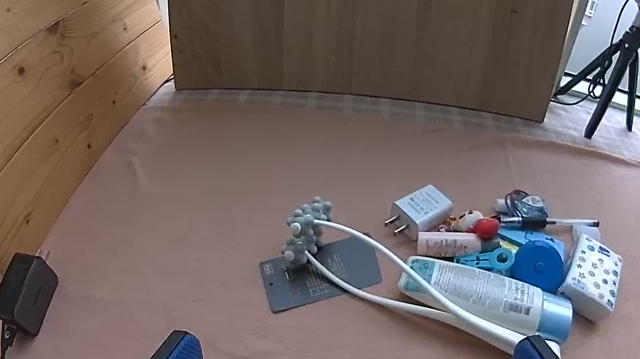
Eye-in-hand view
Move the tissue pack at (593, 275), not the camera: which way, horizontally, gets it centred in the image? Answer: left
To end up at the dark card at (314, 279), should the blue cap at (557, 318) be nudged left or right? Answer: left
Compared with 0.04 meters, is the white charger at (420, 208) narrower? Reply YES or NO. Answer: NO
